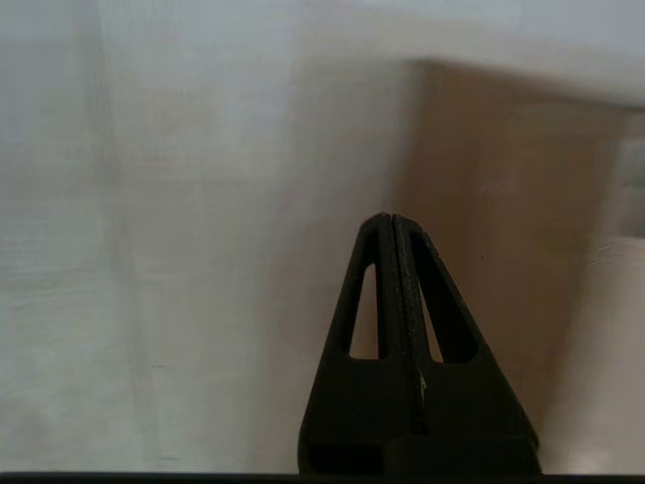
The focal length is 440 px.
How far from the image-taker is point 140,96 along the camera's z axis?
0.20m

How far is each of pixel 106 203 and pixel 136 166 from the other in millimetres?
23

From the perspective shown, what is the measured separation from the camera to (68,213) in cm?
21.1

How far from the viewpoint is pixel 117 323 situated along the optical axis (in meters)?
0.24

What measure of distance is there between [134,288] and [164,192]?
5.6cm

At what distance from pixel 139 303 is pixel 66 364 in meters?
0.05

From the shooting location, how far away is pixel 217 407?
0.954 feet

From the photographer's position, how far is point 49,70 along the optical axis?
18.6cm

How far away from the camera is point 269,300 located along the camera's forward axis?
0.27m

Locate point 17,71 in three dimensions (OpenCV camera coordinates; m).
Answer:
(-0.122, -0.068, 0.183)

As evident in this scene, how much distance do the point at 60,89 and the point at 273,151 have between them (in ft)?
0.31

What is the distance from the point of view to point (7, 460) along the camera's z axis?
251 mm

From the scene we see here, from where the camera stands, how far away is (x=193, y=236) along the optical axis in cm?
23.8

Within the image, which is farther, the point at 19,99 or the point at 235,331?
the point at 235,331

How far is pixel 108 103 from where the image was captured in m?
0.20

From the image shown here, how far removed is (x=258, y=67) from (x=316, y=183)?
65 mm

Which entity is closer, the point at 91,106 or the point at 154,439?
the point at 91,106

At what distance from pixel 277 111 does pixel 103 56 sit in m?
0.08

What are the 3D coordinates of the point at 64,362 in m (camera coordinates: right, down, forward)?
(-0.138, 0.065, 0.240)

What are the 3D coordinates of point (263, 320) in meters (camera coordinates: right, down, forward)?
(-0.036, 0.048, 0.271)
